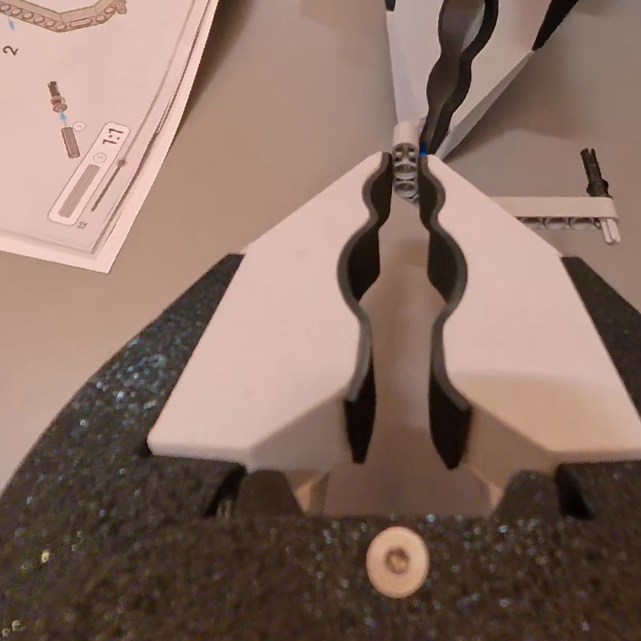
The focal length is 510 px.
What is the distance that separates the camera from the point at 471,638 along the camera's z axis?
0.050 m

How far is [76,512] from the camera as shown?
0.069m

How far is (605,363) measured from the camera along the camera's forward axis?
0.073m

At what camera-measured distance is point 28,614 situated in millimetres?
62

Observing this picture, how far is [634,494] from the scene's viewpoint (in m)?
0.060

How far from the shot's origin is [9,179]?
0.203 meters

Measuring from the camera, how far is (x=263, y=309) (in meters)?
0.089

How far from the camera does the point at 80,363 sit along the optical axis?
7.43 inches

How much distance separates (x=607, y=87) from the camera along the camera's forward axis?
0.245 m
